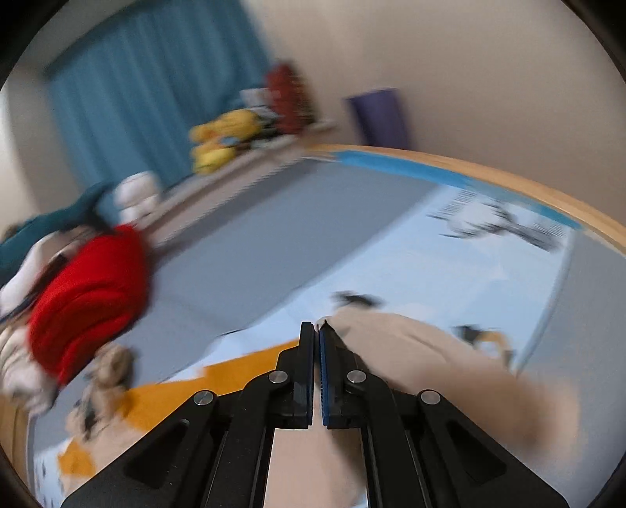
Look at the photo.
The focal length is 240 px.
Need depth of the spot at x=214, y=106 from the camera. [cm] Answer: About 127.2 cm.
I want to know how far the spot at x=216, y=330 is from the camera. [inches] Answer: About 15.1 in.
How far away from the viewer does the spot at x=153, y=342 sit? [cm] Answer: About 41.8 cm.
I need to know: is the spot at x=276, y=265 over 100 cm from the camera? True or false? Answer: False.
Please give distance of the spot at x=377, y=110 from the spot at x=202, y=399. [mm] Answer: About 990 mm.
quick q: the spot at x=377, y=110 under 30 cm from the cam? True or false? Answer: False.
